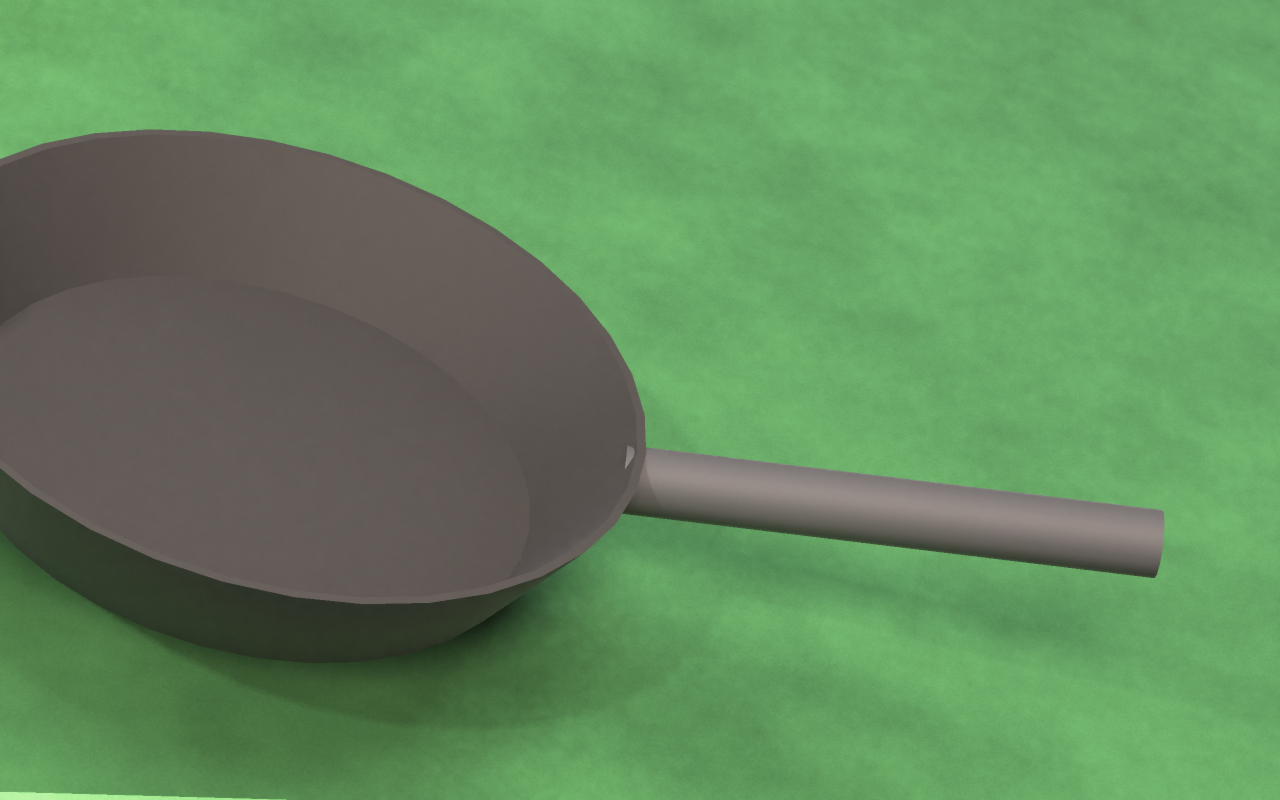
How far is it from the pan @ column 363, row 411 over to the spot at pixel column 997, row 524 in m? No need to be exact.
0.2
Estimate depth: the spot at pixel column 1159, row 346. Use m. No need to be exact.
1.5
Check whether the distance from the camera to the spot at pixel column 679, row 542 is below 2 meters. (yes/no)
yes
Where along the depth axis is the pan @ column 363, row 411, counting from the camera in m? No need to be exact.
1.3
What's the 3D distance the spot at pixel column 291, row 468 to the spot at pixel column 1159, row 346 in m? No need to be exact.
0.4
